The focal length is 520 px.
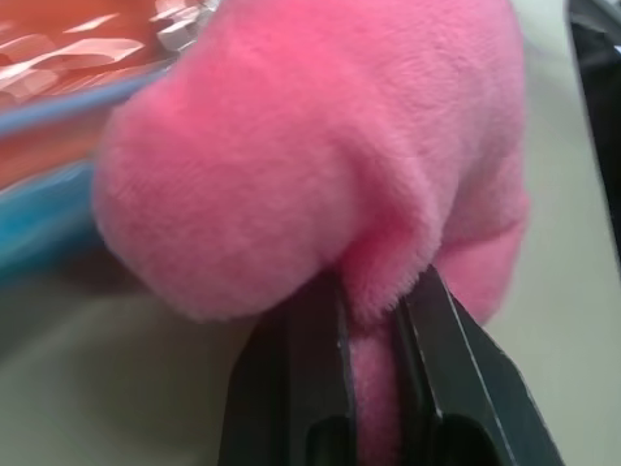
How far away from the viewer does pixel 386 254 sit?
6.6cm

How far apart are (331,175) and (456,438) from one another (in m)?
0.034

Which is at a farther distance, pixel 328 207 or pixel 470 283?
pixel 470 283

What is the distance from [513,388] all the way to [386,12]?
0.051 metres

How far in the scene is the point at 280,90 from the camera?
6.0 centimetres

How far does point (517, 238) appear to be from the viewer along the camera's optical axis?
0.379ft

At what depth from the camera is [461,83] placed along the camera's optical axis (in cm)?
7.1

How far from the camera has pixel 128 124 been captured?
0.199 feet

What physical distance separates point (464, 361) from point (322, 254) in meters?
0.022

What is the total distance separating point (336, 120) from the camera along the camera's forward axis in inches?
2.36

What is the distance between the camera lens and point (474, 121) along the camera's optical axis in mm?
76

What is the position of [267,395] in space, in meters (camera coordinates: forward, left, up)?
(0.060, 0.005, -0.019)

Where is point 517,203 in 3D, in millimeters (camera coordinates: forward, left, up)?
(109, -43, 6)

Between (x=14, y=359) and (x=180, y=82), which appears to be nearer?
(x=180, y=82)

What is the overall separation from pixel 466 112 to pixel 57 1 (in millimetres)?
106

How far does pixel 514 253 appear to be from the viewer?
116 millimetres

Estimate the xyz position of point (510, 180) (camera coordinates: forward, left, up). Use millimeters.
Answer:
(101, -39, 10)

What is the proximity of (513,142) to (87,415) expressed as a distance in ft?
0.295

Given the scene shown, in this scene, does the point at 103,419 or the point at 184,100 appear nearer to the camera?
the point at 184,100

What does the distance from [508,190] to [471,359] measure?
0.163 ft

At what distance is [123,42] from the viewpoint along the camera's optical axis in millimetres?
127
